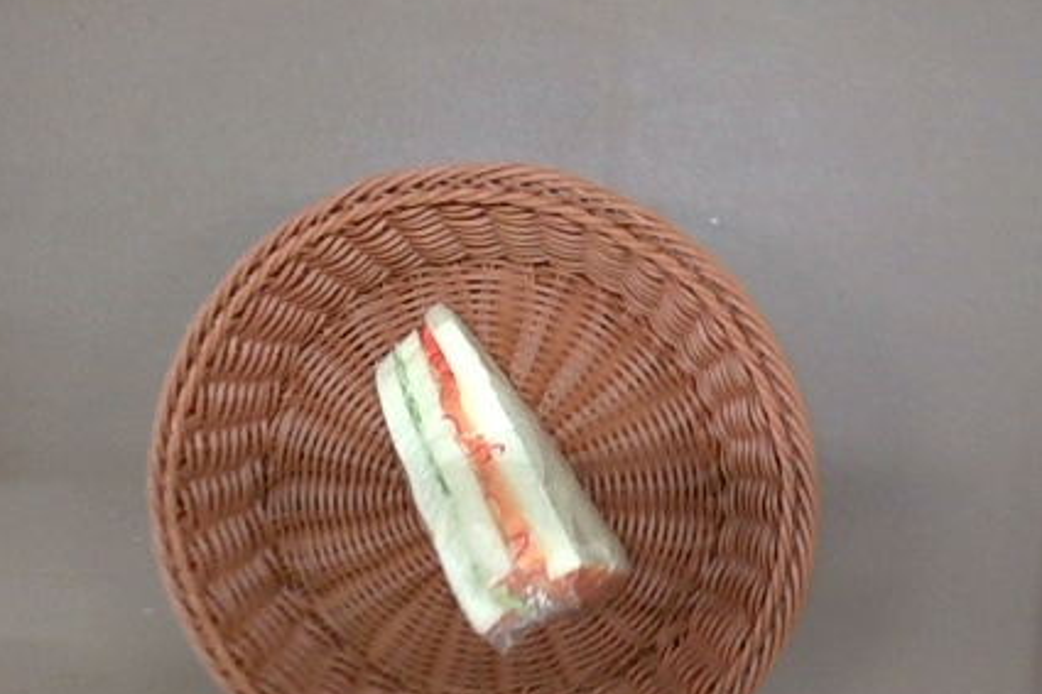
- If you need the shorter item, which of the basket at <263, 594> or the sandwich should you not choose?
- The basket.
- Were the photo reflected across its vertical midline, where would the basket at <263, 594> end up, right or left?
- Right.
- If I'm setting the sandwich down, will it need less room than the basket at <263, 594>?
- Yes.
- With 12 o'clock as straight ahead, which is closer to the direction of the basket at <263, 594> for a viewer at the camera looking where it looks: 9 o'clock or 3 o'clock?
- 9 o'clock.
